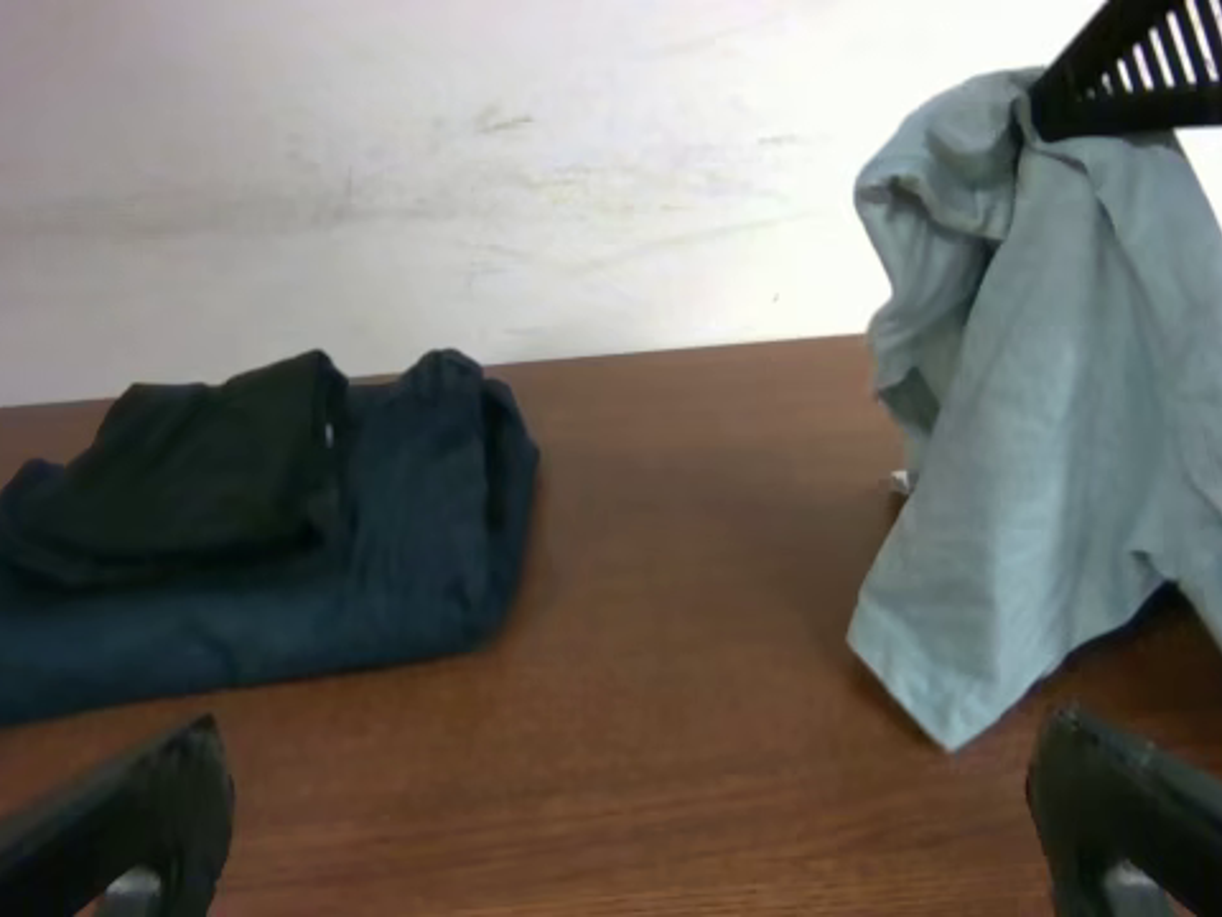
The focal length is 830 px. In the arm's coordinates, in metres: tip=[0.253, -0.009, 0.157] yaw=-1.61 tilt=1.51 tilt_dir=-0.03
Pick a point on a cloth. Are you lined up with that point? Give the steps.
Cloth: at (1151, 441)
Going straight down, the gripper lands: below the image
Error right in the image: about 0.155 m
Error up in the image: about 0.156 m
Image right, in the arm's axes = (cos(yaw), sin(yaw)) = (cos(-1.61), sin(-1.61)) = (-0.039, -0.999)
Image up, in the arm's axes = (-sin(yaw), cos(yaw)) = (0.999, -0.039)
Move = error right * image right + error up * image up = 0.155 * (-0.039, -0.999) + 0.156 * (0.999, -0.039) = (0.150, -0.161) m
Goal = tip + move = (0.253, -0.009) + (0.150, -0.161) = (0.403, -0.170) m
Length of the move = sqrt(0.150^2 + (-0.161)^2) = 0.220 m
Lined up (within 0.02 m)? 0.220 >= 0.02, so no
